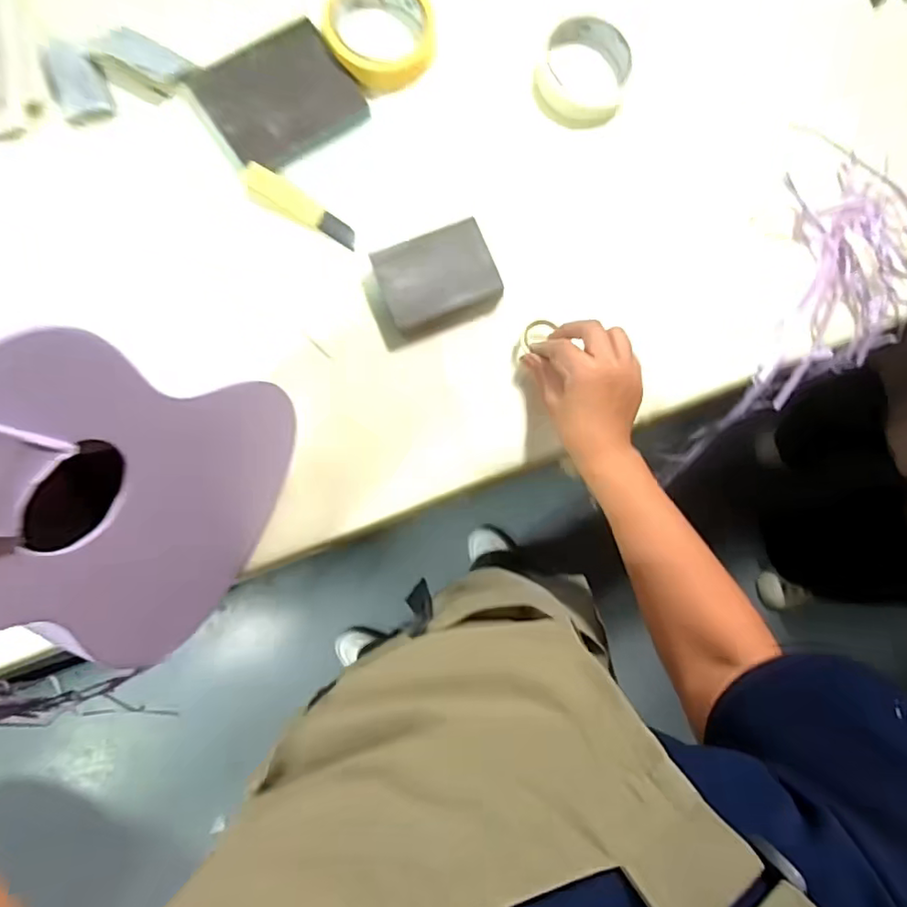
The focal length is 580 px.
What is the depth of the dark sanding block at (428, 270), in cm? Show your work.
Opposite edges: (378, 301), (492, 257)
Actual size: about 10.5 cm
Size in the image = sqrt((492 - 378)^2 + (301 - 257)^2) = 122 px
Depth = focal length * actual size / size in the image = 580 * 10.5 / 122 = 49.9 cm
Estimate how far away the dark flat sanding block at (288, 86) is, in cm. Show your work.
Opposite edges: (216, 133), (341, 64)
Actual size: about 12.2 cm
Size in the image = sqrt((341 - 216)^2 + (133 - 64)^2) = 143 px
Depth = focal length * actual size / size in the image = 580 * 12.2 / 143 = 49.5 cm
